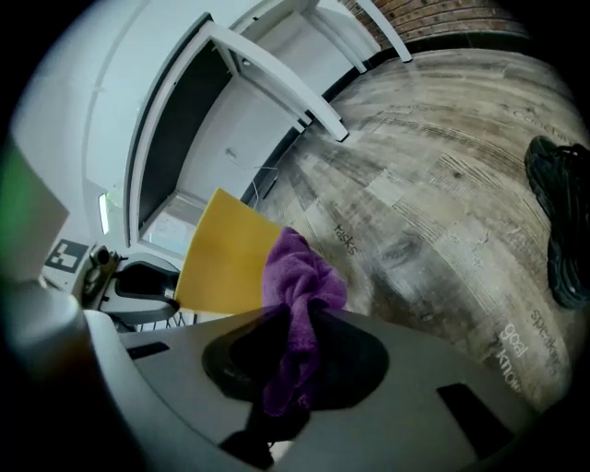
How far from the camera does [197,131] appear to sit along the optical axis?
809 millimetres

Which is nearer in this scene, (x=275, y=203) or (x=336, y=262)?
(x=336, y=262)

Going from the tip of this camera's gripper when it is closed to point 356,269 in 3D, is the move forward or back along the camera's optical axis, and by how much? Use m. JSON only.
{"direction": "forward", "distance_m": 0.183}

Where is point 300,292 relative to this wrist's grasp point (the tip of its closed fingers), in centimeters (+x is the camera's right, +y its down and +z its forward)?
(0.8, -0.9, 0.1)

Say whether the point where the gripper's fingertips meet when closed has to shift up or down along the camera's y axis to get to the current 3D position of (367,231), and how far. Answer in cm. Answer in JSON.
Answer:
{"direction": "up", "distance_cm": 6.7}

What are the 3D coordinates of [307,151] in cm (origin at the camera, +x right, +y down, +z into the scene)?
(5.4, -52.8, 77.4)

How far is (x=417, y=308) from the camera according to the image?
0.567ft

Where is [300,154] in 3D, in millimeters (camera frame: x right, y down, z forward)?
(10, -558, 850)

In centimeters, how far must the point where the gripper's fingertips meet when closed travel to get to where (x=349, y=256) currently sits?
24.4

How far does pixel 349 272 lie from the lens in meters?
0.299

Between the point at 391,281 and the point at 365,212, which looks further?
the point at 365,212

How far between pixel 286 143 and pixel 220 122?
582 mm

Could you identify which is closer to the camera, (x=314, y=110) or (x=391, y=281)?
(x=391, y=281)

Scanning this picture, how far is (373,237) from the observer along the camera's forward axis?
0.284 metres

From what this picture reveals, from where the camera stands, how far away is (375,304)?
0.751 feet

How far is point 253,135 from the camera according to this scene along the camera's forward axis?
3.267ft

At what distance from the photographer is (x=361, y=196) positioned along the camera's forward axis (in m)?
0.350

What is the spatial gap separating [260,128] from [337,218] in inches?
44.14

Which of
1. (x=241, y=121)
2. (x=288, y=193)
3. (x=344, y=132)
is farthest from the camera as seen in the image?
(x=241, y=121)

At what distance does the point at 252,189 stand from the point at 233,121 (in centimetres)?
63.7

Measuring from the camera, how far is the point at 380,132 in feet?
1.232

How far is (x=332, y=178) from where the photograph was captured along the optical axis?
1.577 ft

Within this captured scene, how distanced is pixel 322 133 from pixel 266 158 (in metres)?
0.608

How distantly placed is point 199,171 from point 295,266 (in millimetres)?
1440

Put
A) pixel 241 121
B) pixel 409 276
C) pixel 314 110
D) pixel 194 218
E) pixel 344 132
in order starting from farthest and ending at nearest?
pixel 194 218
pixel 241 121
pixel 344 132
pixel 314 110
pixel 409 276

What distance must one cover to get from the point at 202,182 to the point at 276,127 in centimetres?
83.8

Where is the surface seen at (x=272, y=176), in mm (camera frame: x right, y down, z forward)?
(-217, -508, 1089)
